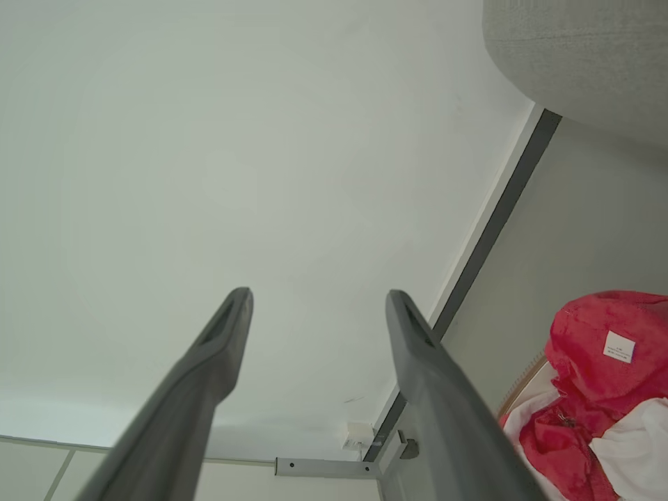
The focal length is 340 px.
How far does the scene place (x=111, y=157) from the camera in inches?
24.12

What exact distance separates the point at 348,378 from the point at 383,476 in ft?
1.026

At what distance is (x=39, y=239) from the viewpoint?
668mm

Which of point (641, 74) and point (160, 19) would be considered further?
point (160, 19)

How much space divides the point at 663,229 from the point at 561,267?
16.4cm

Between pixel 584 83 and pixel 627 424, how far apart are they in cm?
33.9

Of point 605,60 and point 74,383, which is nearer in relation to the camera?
point 605,60

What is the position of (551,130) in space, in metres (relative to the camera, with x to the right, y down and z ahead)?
(0.411, -0.227, 0.662)

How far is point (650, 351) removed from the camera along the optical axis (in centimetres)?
31.9

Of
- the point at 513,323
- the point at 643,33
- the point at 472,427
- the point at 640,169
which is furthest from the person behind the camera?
the point at 513,323

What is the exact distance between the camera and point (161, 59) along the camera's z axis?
1.811ft

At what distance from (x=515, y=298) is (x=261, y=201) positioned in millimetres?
546

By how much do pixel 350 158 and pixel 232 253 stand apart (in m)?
0.317

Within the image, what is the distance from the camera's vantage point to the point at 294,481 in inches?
34.58

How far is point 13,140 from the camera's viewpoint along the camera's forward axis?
0.577 meters

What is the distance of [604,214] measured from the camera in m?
0.536

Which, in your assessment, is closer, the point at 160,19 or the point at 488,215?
the point at 160,19

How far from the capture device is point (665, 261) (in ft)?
1.430

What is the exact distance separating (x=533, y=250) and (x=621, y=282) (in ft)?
0.603

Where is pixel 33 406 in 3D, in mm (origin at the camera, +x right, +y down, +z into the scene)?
(-833, 429, 850)

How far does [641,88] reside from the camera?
8.61 inches

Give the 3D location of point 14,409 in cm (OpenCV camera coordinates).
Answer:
(-87.3, 43.1, 83.2)

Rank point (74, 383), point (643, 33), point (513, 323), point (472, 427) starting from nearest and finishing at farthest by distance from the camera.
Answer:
point (472, 427)
point (643, 33)
point (513, 323)
point (74, 383)
